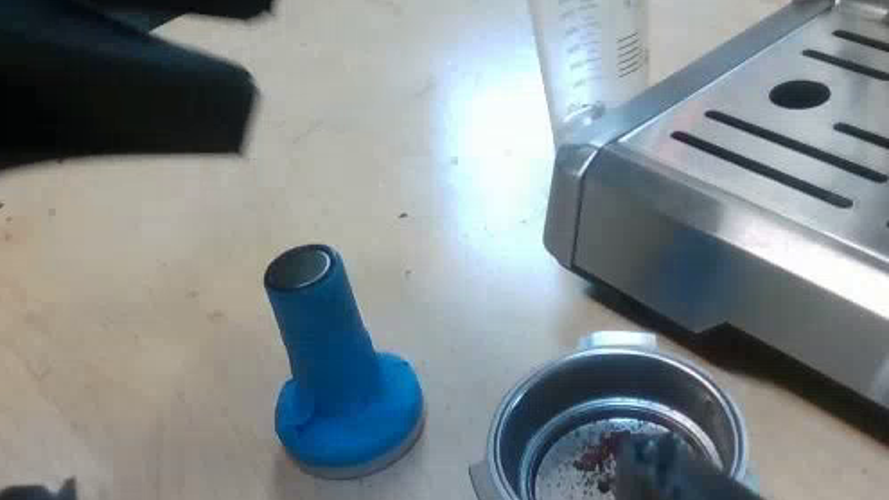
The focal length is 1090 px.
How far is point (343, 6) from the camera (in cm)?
65.1
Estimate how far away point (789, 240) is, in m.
0.316
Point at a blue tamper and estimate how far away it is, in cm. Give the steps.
Location: (347, 412)
Opposite edges: (336, 252), (353, 476)
Size in the image = √((353 - 336)² + (476 - 252)²) = 225 px
Actual size ≈ 7.5 cm
Distance = focal length · actual size / size in the image = 1090 · 7.5 / 225 = 36.3 cm
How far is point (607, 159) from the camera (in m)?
0.367
